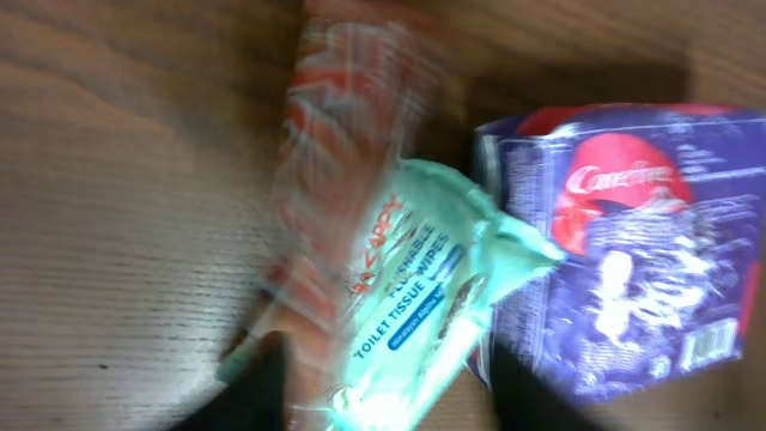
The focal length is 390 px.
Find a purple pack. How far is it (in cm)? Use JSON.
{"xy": [634, 178], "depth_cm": 13.4}
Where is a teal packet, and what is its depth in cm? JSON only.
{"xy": [450, 253], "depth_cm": 13.8}
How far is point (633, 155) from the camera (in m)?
0.134
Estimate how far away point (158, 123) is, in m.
0.138
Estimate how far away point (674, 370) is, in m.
0.165
